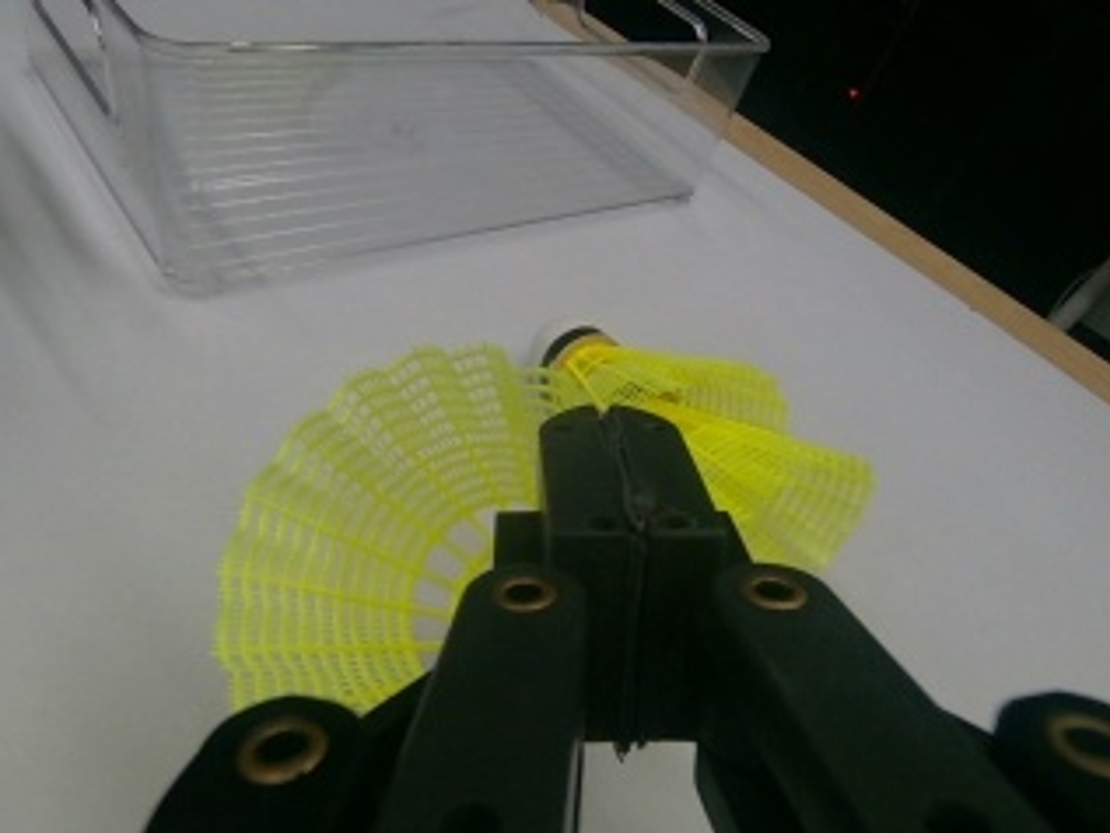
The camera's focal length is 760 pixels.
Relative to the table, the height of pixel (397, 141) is 4.7 cm.
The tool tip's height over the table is 8.8 cm.
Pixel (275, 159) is 4.4 cm above the table.
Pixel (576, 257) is 0.0 cm above the table.
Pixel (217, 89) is 6.7 cm above the table.
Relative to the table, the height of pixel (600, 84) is 6.5 cm.
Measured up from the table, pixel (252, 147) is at 4.9 cm.
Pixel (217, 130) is 5.5 cm above the table.
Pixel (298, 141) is 4.9 cm above the table.
